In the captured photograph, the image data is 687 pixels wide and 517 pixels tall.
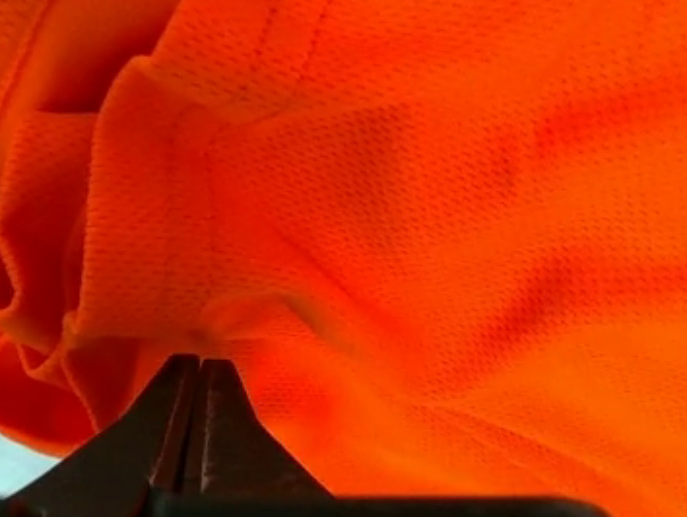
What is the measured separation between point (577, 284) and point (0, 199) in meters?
0.10

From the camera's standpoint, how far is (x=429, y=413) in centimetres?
17.6

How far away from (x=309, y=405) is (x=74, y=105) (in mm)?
85

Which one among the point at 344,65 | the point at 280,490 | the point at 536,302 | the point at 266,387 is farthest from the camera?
the point at 266,387

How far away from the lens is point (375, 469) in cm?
19.4

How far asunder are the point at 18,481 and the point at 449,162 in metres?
0.16

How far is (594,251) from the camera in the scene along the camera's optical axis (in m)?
0.14

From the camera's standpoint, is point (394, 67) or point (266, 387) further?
point (266, 387)

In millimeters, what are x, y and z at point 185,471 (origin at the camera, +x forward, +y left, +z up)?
(87, 19, -25)

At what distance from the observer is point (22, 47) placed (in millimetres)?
118

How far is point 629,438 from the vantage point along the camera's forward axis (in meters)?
0.17

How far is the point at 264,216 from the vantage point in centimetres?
13.2

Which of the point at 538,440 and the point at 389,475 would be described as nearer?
the point at 538,440

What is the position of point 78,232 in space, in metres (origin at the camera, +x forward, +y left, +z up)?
(0.131, 0.047, 0.005)

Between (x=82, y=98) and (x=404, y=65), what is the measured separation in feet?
0.17

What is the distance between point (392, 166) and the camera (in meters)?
0.13

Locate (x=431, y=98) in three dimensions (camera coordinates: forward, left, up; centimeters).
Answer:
(12.2, -1.3, 2.5)

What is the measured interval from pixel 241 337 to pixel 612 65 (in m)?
0.08

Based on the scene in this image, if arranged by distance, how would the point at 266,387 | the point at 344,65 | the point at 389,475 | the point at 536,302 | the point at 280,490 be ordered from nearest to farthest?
the point at 280,490 < the point at 344,65 < the point at 536,302 < the point at 266,387 < the point at 389,475

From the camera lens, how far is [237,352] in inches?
5.97

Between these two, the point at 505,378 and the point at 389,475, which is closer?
the point at 505,378

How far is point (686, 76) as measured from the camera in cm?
12.1
